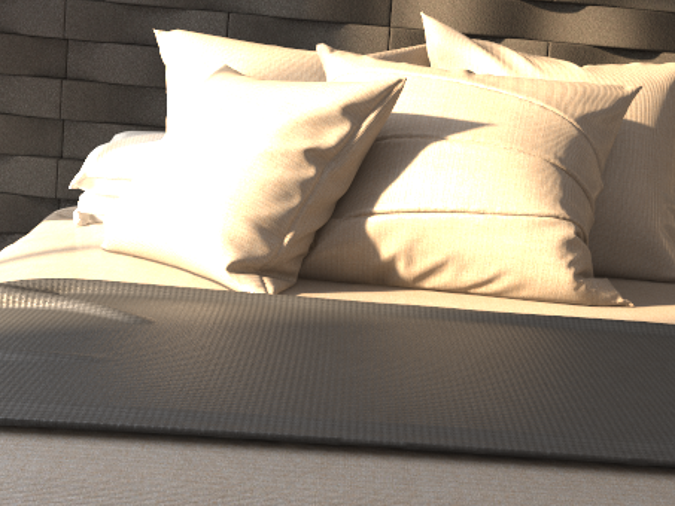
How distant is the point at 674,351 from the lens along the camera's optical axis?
6.19 ft

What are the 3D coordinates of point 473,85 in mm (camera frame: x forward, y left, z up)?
(2434, -254, 313)

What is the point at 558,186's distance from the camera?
91.0 inches

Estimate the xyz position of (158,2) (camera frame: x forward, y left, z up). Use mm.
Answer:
(3249, 437, 618)

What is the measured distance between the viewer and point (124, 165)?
287 cm

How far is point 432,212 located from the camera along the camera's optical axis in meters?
2.28

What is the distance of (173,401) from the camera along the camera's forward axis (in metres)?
1.50

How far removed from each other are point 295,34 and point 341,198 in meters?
1.05

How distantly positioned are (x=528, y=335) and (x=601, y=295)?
0.42m

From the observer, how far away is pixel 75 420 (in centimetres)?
144

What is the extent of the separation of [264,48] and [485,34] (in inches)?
28.7

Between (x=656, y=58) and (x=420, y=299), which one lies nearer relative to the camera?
(x=420, y=299)

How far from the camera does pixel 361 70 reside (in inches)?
99.2

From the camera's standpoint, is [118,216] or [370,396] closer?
[370,396]

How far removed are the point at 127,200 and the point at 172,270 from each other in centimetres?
16

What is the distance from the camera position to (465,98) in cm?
240

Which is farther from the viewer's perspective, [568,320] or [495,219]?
[495,219]

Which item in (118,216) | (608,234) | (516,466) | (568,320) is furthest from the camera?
(608,234)

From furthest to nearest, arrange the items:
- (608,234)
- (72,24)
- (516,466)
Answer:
(72,24) → (608,234) → (516,466)

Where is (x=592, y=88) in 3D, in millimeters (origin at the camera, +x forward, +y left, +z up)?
(2499, -491, 317)

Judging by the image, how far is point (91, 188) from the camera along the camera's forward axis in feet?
9.46

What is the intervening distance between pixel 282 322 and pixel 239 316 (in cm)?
7

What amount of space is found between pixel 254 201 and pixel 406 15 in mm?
1243
